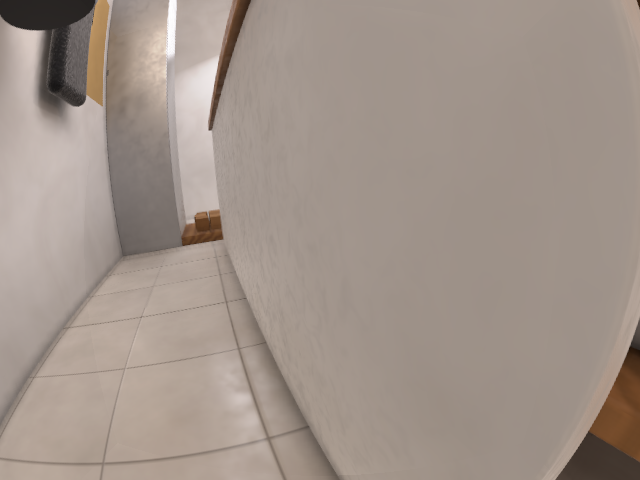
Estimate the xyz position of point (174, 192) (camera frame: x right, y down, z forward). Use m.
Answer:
(-0.906, -0.296, 1.705)

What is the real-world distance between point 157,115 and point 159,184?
1.432 feet

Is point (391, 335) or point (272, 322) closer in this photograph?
point (391, 335)

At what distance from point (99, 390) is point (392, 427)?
2.161ft

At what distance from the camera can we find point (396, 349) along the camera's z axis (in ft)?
0.529

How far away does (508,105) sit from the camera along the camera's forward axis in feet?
0.246

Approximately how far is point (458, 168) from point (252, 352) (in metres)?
0.670

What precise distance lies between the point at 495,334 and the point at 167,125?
1.955 m

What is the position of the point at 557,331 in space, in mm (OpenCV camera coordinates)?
(73, 28, 69)

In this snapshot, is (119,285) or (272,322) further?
(119,285)

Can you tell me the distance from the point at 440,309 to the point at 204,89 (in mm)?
3339

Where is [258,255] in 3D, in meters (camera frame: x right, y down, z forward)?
(-0.118, 0.030, 0.568)

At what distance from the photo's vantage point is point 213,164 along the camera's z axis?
2.961m

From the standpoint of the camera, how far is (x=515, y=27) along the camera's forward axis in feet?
0.203

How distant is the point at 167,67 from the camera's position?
1.523 meters

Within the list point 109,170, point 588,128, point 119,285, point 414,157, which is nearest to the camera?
point 588,128

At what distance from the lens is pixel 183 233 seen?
6.249 ft

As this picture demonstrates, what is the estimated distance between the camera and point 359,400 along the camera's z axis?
0.222 meters

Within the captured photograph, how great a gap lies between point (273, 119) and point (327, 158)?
0.154 meters

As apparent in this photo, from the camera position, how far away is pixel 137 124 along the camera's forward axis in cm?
151.8

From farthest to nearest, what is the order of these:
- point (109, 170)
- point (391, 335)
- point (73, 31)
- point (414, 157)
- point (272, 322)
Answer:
point (109, 170), point (73, 31), point (272, 322), point (391, 335), point (414, 157)

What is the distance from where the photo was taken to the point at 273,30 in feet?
0.914
